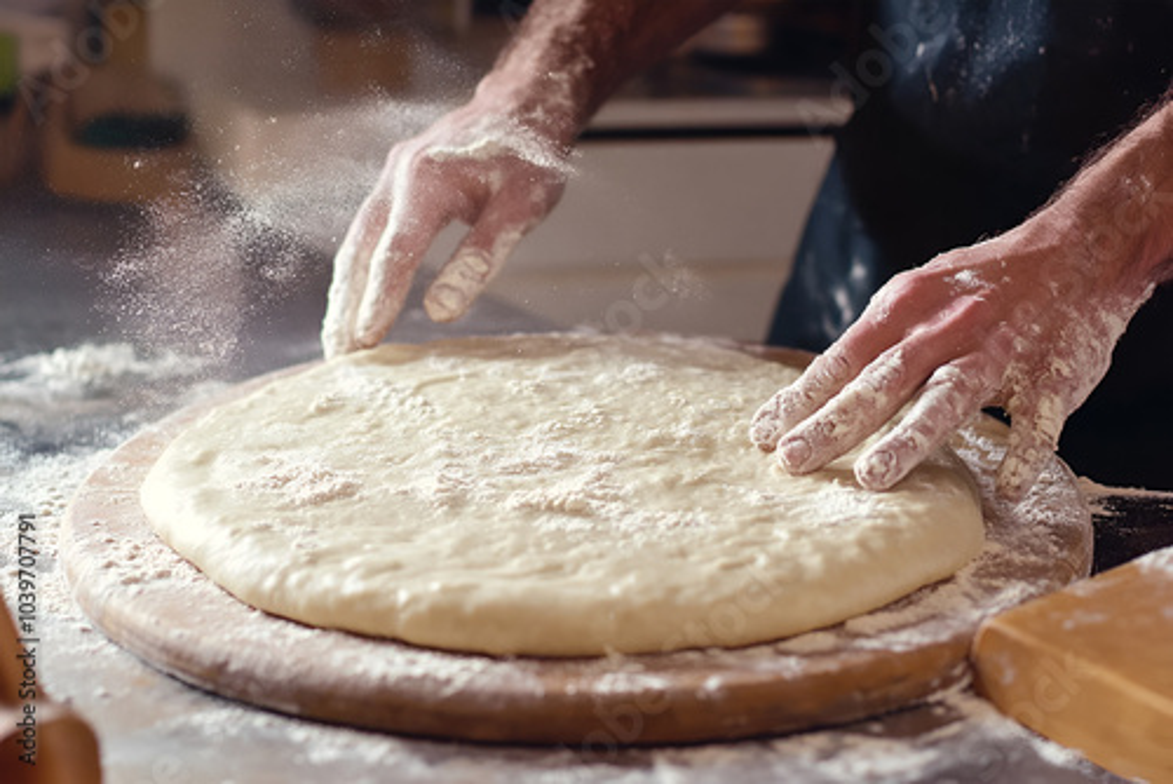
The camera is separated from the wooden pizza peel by 31.4 inches.
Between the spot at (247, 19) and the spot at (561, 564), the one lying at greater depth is the spot at (247, 19).
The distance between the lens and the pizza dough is 36.0 inches.
